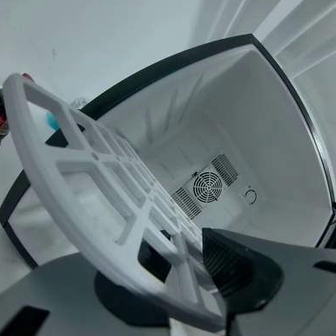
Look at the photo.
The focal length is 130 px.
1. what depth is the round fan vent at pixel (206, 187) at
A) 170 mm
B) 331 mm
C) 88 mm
B)
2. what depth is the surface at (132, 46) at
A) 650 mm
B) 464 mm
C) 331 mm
B)
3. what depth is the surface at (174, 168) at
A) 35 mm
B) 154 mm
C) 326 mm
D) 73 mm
C)
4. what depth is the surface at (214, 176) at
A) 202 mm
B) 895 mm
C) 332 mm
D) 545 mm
C)
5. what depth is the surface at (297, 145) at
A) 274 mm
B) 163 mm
B)
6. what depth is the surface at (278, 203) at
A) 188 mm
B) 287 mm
B)
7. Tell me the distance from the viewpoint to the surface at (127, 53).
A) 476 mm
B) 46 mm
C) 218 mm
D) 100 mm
A)
